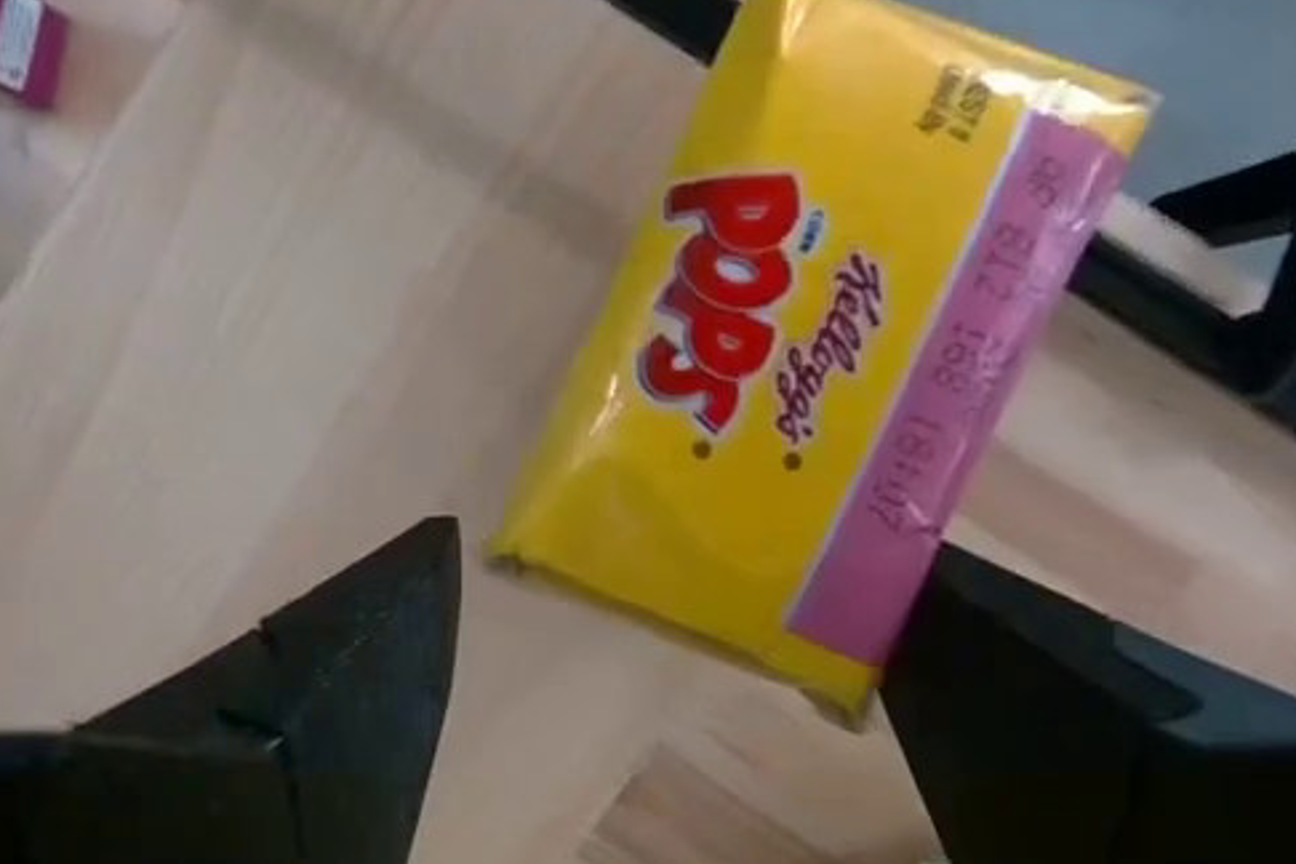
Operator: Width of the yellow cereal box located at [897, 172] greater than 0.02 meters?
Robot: Yes
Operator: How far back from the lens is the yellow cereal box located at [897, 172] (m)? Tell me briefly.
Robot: About 0.080 meters from the camera.
